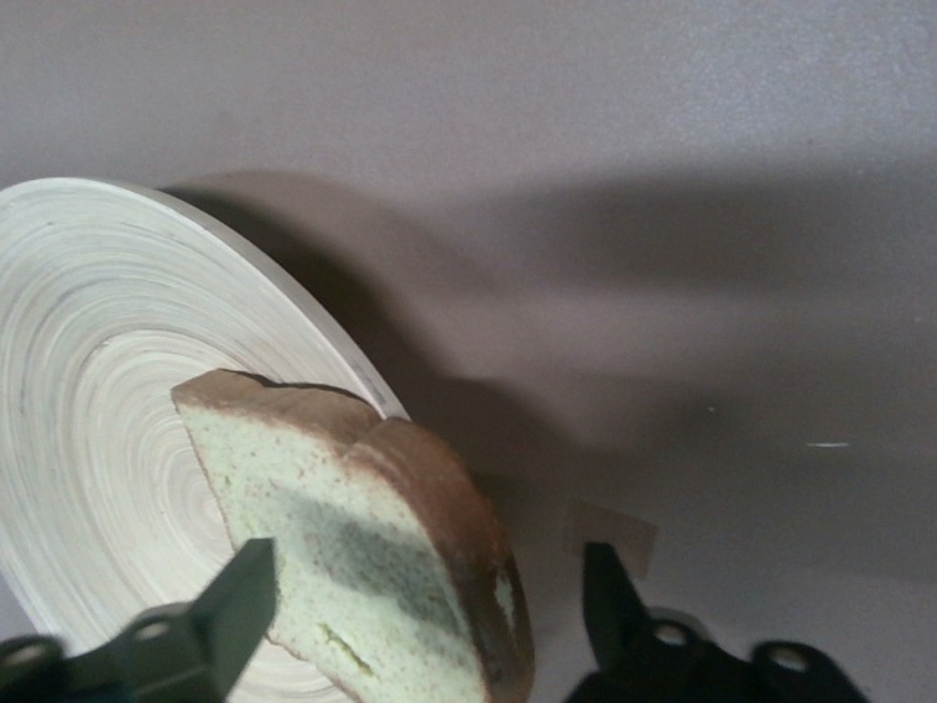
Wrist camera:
left-right and up-down from the gripper's centerline to the plate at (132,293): 0.12m left, 0.08m up
the plate depth along approach from the gripper tips: 0.06m
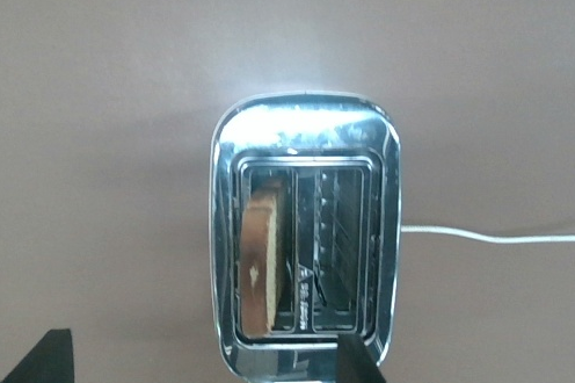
left-right and up-down from the gripper's centerline to the bread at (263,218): 0.03m right, 0.01m up
the bread depth along approach from the gripper tips: 0.16m
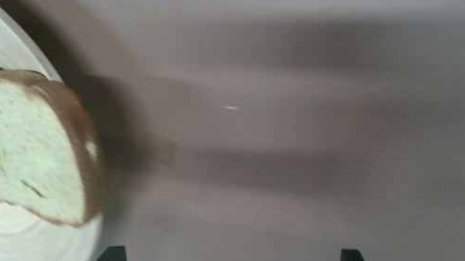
left-right and up-down from the gripper's centerline to the bread: 0.14m left, 0.05m up
the plate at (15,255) depth along approach from the gripper tips: 0.16m
